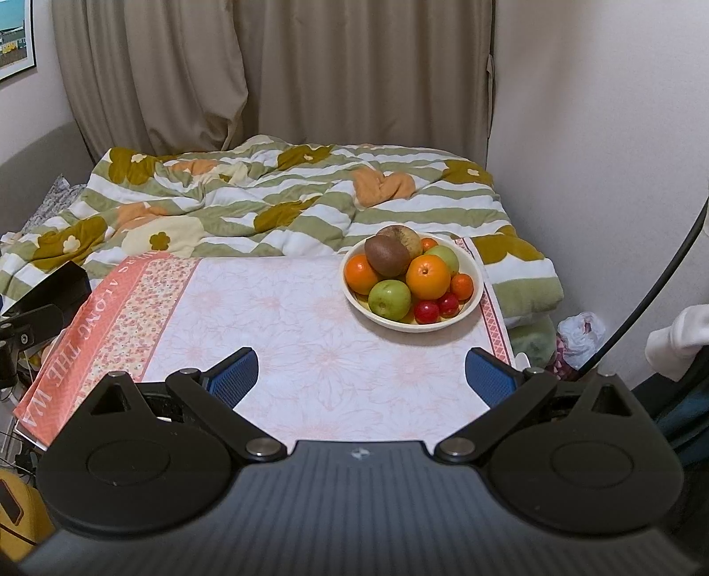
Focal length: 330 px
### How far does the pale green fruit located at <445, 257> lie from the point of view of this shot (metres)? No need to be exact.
0.45 m

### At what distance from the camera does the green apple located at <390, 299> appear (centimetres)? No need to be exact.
40 cm

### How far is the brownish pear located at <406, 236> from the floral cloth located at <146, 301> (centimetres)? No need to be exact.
42 cm

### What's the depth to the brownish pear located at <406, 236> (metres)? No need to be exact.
0.46 m

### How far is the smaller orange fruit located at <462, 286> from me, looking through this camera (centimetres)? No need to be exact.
43 cm

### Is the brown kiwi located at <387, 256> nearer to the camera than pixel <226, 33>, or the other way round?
The brown kiwi located at <387, 256>

